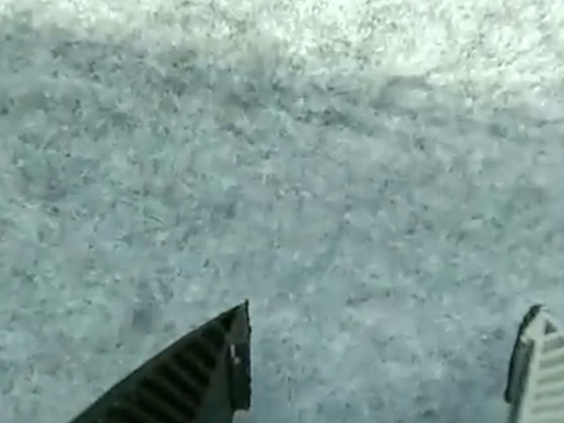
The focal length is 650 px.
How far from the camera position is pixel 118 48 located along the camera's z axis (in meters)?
0.131

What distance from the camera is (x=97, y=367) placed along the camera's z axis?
141 mm

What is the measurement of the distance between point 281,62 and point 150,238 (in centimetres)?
4.5

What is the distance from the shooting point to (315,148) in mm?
133

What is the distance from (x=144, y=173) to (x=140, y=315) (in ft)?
0.101

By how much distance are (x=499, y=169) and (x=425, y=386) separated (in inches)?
1.92

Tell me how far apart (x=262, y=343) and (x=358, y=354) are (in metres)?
0.021

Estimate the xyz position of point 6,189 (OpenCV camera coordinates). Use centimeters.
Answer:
(-5.7, -0.5, 13.6)

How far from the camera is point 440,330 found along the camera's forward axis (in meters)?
0.137

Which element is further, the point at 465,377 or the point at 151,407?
the point at 465,377

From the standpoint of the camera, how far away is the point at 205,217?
13.6cm

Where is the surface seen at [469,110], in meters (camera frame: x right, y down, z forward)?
(0.038, -0.020, 0.131)

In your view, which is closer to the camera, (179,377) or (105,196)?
(179,377)

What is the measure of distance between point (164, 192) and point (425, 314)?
0.198 ft

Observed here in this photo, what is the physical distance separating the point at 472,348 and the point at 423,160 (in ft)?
0.137

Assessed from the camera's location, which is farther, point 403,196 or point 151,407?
point 403,196

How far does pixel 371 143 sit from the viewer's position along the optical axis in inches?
5.21

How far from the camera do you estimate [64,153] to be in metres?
0.135

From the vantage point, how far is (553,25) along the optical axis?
12.8 cm

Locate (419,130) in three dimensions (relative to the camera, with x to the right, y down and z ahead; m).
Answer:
(0.028, -0.016, 0.132)

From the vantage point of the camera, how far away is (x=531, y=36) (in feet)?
0.420
